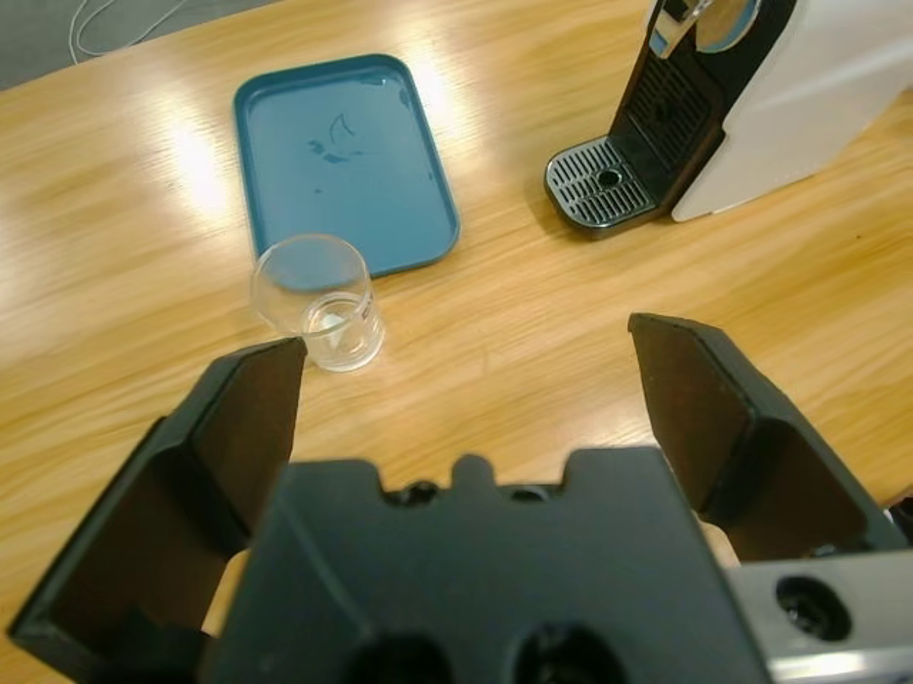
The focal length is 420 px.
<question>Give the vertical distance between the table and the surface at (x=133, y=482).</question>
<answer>about 249 mm</answer>
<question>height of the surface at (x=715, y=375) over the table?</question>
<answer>about 241 mm</answer>
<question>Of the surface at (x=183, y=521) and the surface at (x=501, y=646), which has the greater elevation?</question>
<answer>the surface at (x=501, y=646)</answer>
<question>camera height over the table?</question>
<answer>about 319 mm</answer>
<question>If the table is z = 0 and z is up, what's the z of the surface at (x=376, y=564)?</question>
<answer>about 268 mm</answer>
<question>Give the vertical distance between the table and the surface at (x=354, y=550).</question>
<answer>about 267 mm</answer>
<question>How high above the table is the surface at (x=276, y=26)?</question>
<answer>about 0 mm</answer>
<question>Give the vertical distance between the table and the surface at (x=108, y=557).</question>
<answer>about 252 mm</answer>
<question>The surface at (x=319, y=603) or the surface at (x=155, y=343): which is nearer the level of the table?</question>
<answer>the surface at (x=155, y=343)</answer>
